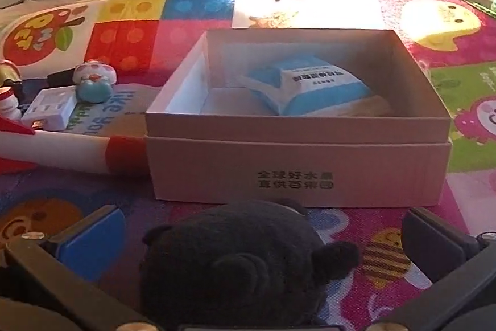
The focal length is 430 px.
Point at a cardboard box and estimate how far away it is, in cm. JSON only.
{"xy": [216, 144], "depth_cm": 26.1}
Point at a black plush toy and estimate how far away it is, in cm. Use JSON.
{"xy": [244, 265], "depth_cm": 14.4}
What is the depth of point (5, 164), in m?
0.308
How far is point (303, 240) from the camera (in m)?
0.169
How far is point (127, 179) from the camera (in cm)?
31.0
